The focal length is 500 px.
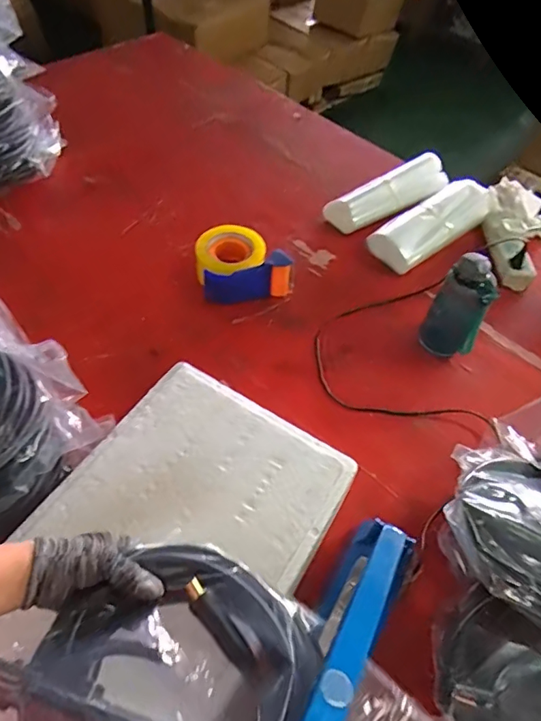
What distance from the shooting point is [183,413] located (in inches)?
24.78

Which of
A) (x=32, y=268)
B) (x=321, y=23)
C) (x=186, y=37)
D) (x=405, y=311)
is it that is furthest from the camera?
(x=321, y=23)

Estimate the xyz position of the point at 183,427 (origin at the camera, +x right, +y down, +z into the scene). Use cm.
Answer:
(-10.8, 8.3, 62.0)

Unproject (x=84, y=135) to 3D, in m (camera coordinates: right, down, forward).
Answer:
(-0.356, -0.430, 0.951)

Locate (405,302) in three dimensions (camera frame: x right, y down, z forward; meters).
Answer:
(0.221, -0.094, 0.813)

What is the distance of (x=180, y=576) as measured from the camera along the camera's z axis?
45.9cm

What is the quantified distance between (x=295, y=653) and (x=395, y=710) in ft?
0.343

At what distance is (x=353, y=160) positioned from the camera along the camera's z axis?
41.12 inches

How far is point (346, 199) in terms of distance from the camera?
0.890 metres

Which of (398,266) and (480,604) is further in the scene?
(398,266)

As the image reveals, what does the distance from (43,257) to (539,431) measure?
842 mm

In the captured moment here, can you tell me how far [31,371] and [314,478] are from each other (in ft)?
1.125

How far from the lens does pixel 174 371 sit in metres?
0.668

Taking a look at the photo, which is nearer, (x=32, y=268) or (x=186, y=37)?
(x=32, y=268)

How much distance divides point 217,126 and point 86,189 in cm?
32.1

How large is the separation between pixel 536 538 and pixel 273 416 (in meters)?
0.320

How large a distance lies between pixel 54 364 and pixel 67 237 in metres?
0.476

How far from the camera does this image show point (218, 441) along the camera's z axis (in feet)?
2.009

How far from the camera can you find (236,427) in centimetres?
62.3

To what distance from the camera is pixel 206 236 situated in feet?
2.627

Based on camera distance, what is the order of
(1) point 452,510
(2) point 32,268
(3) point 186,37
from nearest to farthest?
(1) point 452,510 < (2) point 32,268 < (3) point 186,37

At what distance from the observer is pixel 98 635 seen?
1.390 feet

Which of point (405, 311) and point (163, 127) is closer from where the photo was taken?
point (405, 311)
